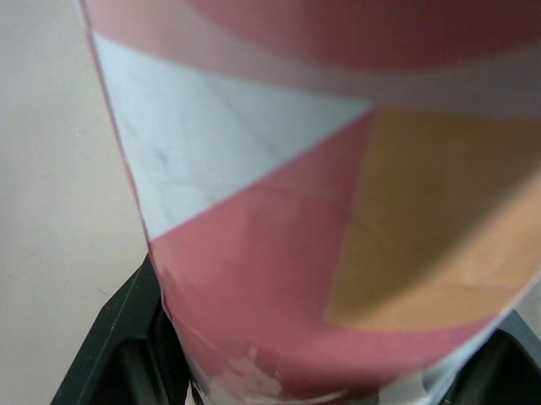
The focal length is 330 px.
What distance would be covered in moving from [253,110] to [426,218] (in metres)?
0.03

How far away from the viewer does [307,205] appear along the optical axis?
46 millimetres

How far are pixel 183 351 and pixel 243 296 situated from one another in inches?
1.08

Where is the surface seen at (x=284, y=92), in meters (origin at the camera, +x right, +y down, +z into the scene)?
(0.002, -0.016, 0.047)

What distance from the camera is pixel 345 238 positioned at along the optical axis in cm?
4.6

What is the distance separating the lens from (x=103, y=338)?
59 millimetres

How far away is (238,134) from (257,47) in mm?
12

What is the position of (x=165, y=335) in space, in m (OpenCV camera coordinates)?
(-0.021, 0.026, 0.064)

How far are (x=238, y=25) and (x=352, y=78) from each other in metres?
0.02

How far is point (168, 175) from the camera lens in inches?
2.02

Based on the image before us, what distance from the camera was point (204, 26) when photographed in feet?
0.15

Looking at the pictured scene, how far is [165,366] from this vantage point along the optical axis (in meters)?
0.07

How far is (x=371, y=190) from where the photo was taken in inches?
1.87

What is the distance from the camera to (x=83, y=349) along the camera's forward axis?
61mm

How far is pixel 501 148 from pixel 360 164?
0.98 inches

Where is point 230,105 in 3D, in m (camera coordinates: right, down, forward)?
(-0.006, -0.014, 0.047)

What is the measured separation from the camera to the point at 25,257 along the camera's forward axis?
11.8cm
